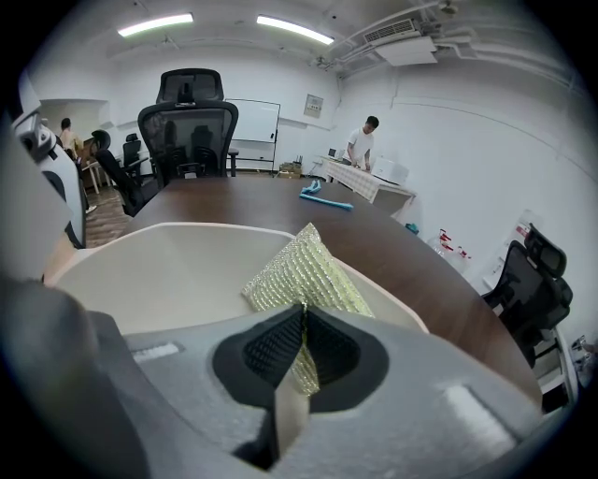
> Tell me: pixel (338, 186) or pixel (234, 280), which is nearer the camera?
Pixel (234, 280)
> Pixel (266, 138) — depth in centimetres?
297.2 centimetres
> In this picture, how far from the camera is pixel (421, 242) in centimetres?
37.5 centimetres
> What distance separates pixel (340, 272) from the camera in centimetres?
11.3 centimetres
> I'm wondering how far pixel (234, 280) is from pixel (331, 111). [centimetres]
488.8 centimetres
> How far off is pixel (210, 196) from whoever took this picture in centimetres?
37.7 centimetres
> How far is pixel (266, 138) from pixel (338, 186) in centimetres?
324.4 centimetres
